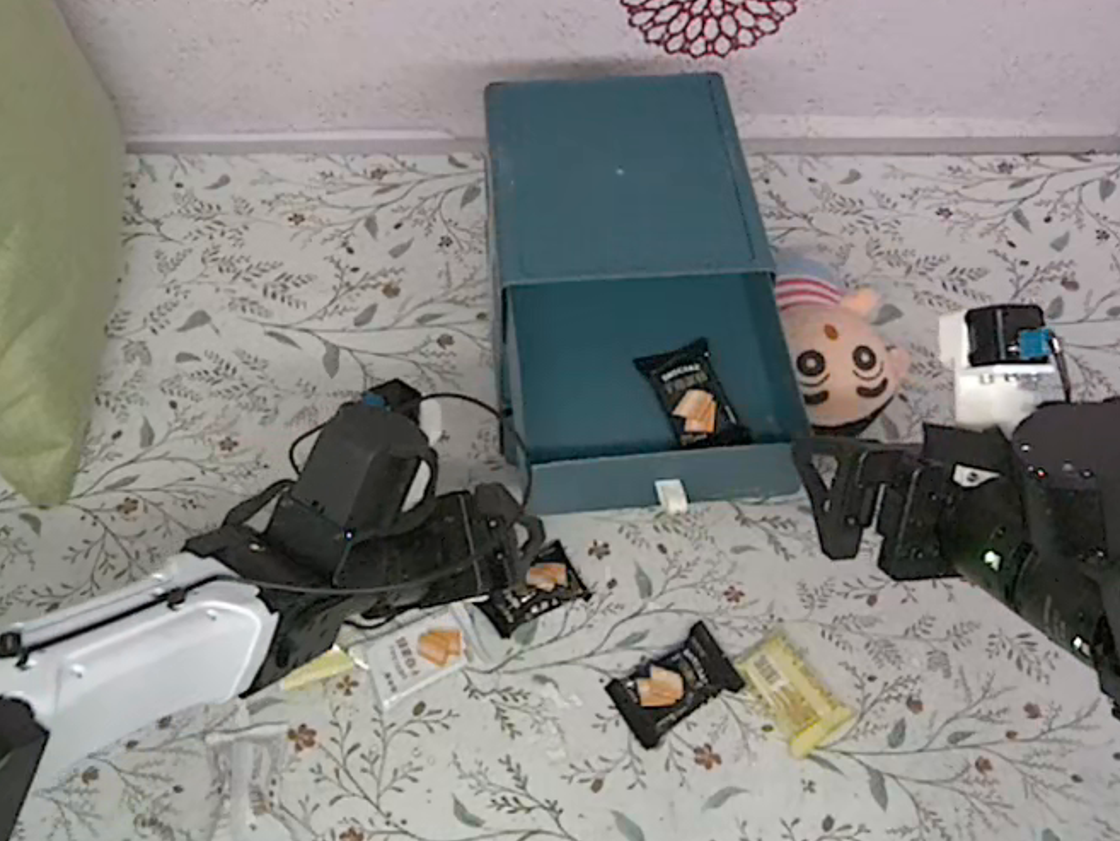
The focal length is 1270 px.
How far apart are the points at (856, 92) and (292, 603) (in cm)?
84.1
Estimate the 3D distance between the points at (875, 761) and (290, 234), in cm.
66.3
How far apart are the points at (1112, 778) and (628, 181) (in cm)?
52.4
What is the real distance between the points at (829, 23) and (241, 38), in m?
0.550
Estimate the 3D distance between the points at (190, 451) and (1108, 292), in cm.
81.5
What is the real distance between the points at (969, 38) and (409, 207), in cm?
55.2
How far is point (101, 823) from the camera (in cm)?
84.4
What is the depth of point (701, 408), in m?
0.856
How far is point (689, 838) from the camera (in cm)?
83.9
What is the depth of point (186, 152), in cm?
124.2
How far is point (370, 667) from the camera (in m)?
0.900
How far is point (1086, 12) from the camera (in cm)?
117.4
